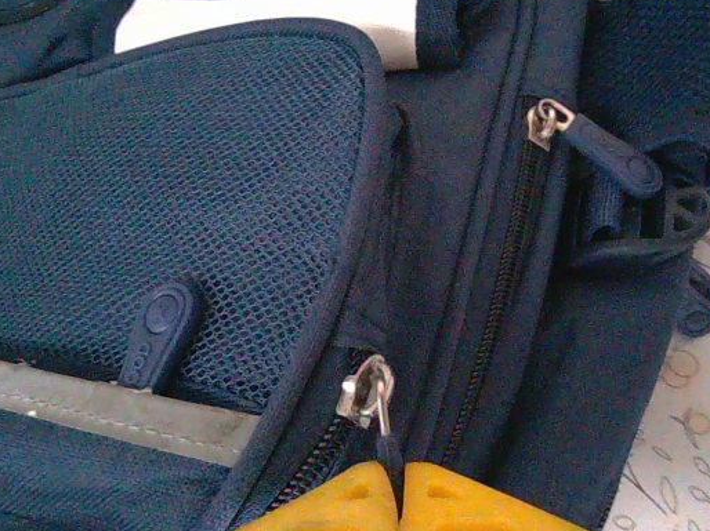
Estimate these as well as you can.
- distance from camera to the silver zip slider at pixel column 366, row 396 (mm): 94
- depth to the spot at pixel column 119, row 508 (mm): 106
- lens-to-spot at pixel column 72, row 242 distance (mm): 135
